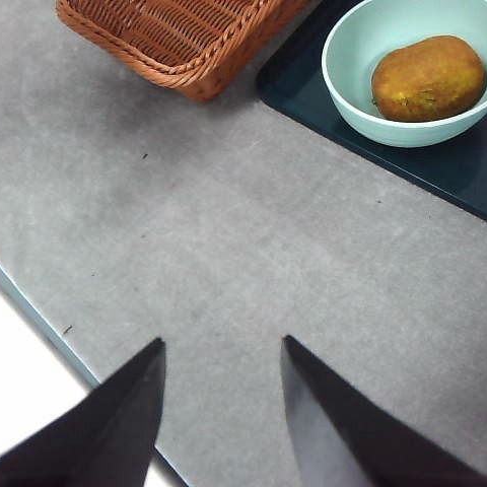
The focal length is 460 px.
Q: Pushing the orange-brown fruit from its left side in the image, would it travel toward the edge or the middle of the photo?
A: The edge.
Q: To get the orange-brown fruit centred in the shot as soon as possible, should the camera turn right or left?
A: Right.
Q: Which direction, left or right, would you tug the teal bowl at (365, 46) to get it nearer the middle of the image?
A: Left.
